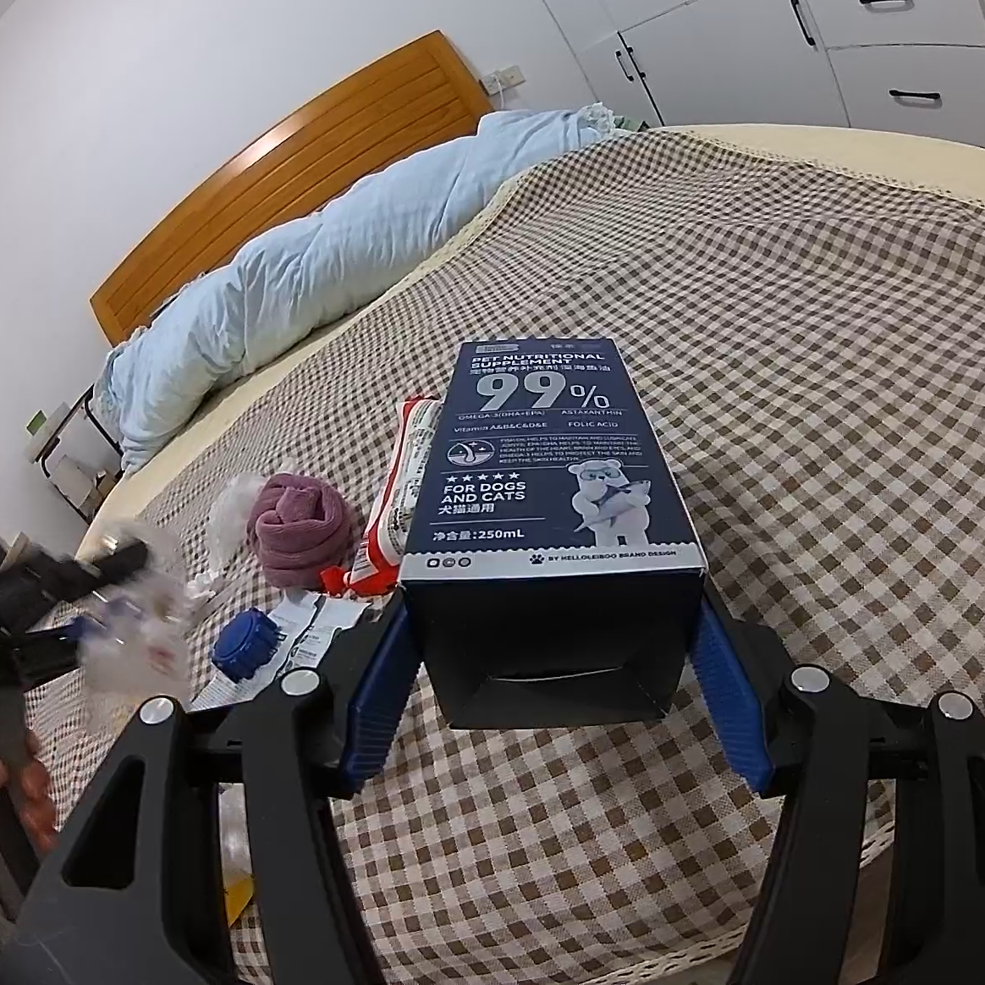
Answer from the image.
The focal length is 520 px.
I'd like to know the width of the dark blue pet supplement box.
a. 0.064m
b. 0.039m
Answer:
a.
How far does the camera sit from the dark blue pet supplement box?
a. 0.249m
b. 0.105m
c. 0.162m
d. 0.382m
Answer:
b.
